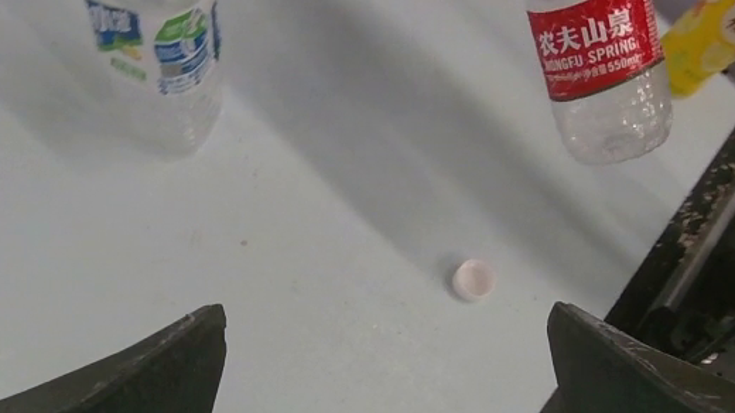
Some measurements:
Imagine someone sliding the white cap at (475,277) over to the orange-yellow bottle at (722,26). Right or left, in the image? -> right
is the orange-yellow bottle at (722,26) down or up from the white cap at (475,277) in the photo? one word answer -> up
Considering only width, is the white cap at (475,277) too wide to pass between fingers opened to 5.3 cm? Answer yes or no. -> no
